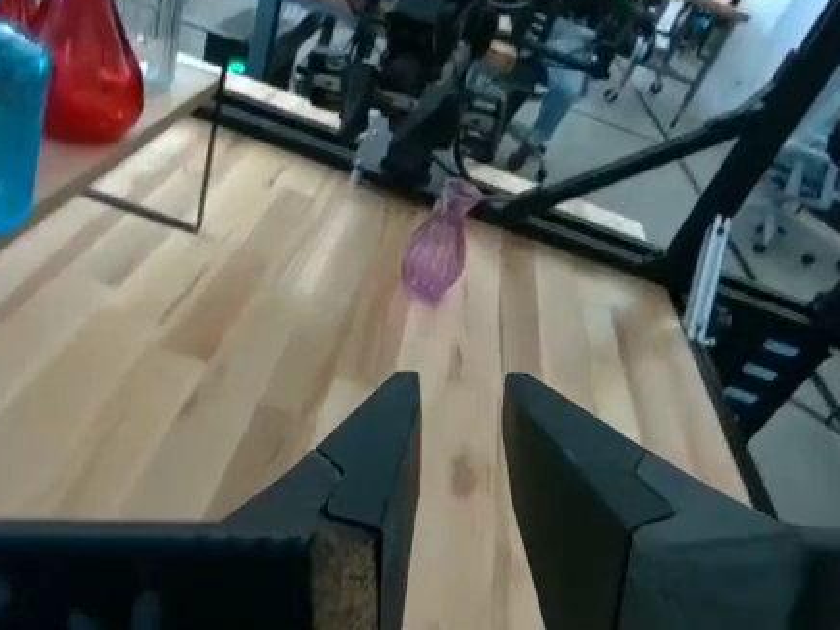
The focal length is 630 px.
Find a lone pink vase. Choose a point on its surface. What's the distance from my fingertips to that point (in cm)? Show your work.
Where the fingertips would meet: at (470, 402), depth ≈ 11.0 cm
Lone pink vase: at (438, 249), depth ≈ 57.5 cm
Forward = object depth − fingertip depth = 57.5 − 11.0 = 46.5 cm
Right of the fingertips ≈ 1.4 cm
Down from the fingertips ≈ -5.9 cm
Total distance = √(forward² + right² + down²) = √(46.5² + 1.4² + (-5.9)²) = 46.9 cm
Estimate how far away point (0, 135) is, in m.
0.25
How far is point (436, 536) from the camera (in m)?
0.39
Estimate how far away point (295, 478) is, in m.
0.07
